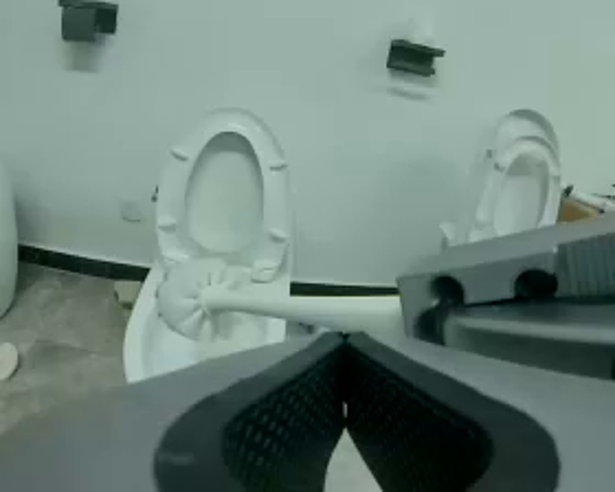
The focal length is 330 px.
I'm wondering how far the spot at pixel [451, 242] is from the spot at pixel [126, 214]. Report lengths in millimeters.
About 1226 millimeters
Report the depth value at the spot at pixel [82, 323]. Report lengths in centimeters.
About 115.9 centimeters
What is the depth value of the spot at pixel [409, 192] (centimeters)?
About 126.7 centimeters
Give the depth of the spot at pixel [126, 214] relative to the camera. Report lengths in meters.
About 1.250 meters
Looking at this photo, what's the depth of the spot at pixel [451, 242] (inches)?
About 42.2 inches
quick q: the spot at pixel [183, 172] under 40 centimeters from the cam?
No
